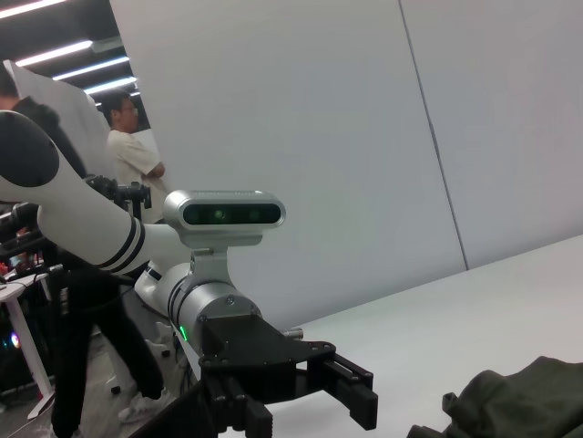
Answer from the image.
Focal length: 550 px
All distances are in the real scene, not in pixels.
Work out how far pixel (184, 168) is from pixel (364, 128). about 27 centimeters
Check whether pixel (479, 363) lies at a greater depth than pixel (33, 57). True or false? false
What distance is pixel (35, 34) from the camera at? about 408 centimeters
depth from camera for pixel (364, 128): about 83 centimeters
